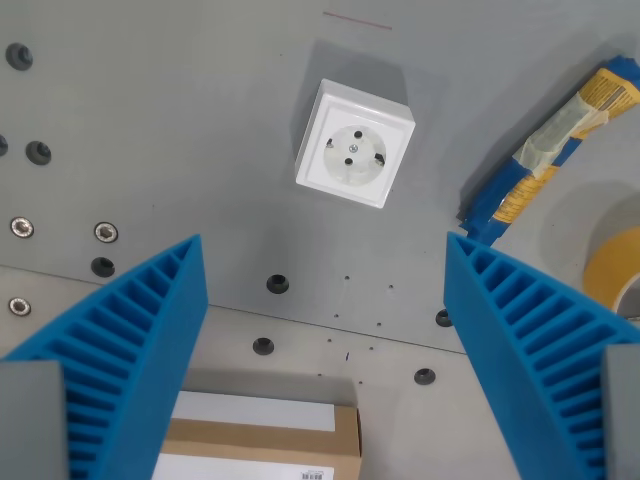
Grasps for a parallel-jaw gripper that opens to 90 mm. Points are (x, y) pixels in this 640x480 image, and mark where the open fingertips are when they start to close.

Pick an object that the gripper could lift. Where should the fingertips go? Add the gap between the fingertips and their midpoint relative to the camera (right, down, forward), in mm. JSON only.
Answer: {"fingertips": [[293, 122], [409, 159]], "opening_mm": 83, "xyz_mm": [21, -76, 408]}

